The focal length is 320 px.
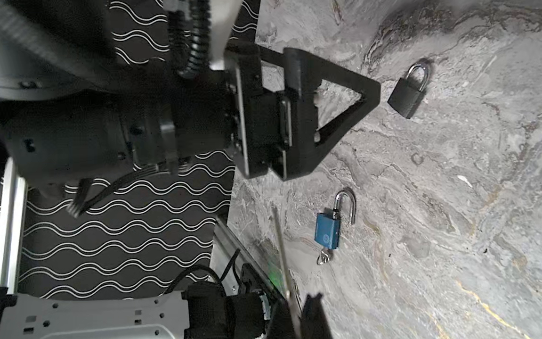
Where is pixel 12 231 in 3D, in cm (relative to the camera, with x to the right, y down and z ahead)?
(-44.9, 9.8, 61.0)

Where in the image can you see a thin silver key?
[283, 254]

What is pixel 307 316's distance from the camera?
86mm

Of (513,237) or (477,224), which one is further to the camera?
(477,224)

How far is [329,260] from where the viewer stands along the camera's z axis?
414 mm

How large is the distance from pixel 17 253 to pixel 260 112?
0.656m

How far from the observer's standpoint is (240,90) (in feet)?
0.528

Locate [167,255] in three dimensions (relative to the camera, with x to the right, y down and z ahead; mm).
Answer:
(-233, 180, 773)

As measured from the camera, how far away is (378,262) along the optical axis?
13.40 inches

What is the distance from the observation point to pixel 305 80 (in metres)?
0.162

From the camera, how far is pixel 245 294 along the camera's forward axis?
1.740ft

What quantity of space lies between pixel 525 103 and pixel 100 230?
738 millimetres

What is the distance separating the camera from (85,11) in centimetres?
12.8

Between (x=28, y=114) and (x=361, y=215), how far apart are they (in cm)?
31.3

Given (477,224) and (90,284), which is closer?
(477,224)

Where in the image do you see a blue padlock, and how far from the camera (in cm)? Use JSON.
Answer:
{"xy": [329, 231], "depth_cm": 39.9}

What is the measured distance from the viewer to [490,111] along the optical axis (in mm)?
239

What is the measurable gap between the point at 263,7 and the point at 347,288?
53.7 cm

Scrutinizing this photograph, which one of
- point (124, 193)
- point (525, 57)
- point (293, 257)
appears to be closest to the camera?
point (525, 57)
